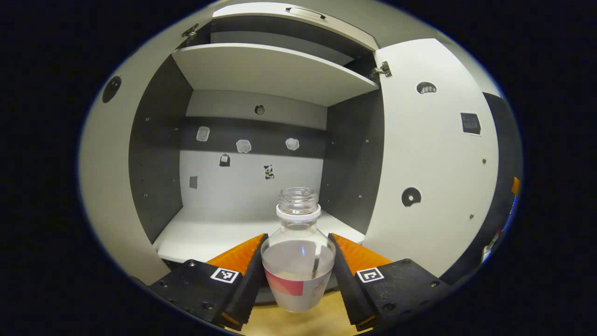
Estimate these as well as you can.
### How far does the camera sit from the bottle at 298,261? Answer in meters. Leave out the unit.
0.091

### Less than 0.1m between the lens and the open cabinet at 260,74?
no

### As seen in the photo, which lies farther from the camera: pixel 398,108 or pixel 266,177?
pixel 266,177

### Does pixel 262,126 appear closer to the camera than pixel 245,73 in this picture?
no

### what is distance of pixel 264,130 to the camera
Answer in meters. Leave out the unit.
0.444

